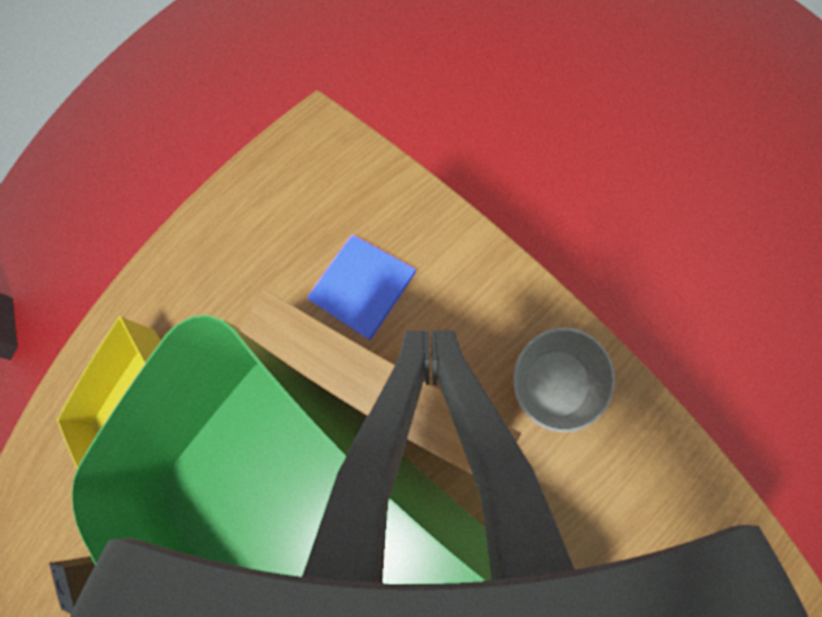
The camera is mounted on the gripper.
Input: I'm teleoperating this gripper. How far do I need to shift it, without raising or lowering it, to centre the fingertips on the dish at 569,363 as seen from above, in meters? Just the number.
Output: 0.091
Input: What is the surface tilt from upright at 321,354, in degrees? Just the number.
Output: 90
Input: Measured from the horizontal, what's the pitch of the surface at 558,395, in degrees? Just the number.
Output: 0
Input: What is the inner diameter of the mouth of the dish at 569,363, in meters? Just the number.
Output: 0.081
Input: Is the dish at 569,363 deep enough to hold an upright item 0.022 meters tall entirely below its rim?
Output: Yes.
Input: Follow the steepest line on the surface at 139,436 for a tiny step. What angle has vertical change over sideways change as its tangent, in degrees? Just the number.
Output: 90
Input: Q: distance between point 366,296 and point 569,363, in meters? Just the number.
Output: 0.199
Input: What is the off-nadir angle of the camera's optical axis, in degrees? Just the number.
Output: 20
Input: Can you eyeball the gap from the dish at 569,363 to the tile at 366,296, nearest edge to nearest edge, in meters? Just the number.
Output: 0.128
